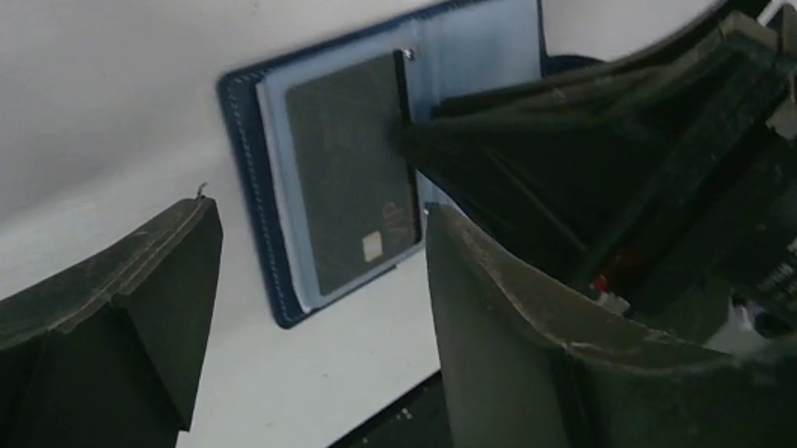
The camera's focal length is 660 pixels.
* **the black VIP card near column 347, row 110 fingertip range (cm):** 9.8
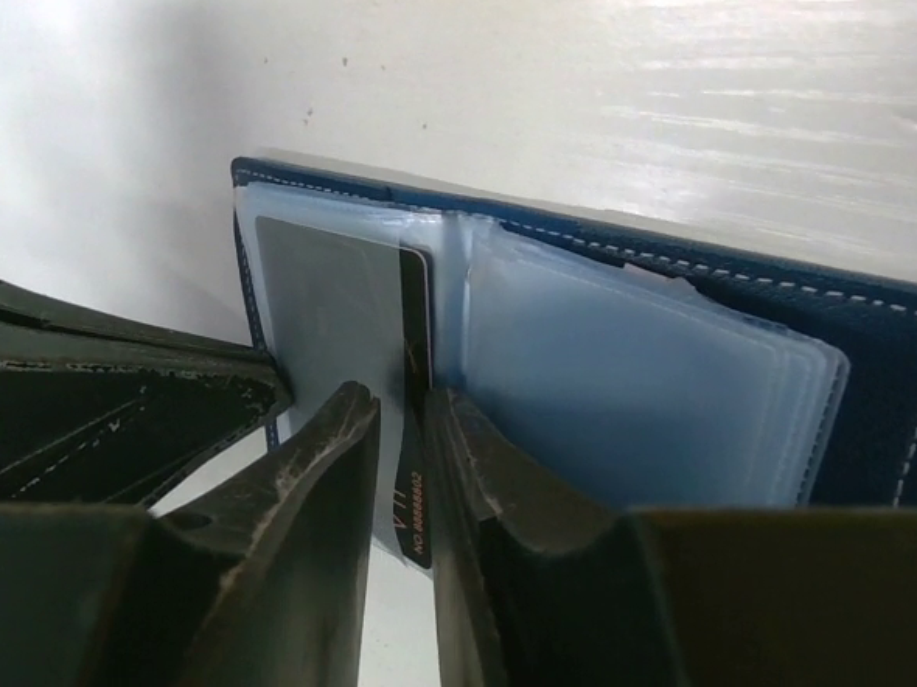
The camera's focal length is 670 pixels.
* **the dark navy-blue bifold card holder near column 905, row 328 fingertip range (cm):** 9.3
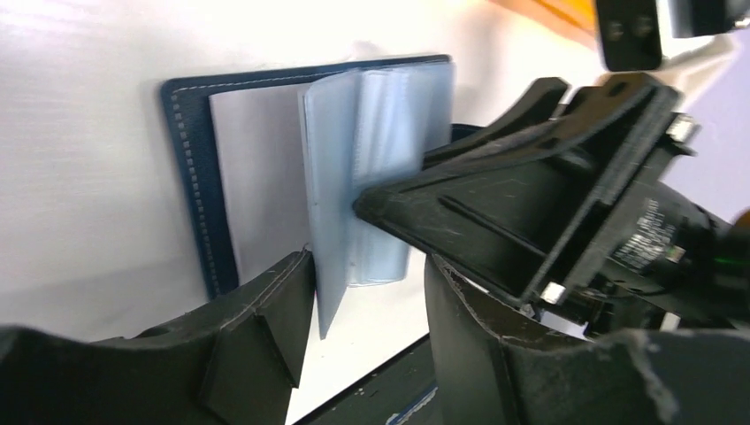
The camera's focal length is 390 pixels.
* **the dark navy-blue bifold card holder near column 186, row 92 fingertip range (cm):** 8.6
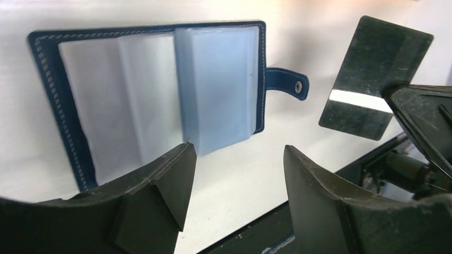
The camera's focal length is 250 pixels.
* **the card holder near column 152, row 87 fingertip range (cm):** 7.6
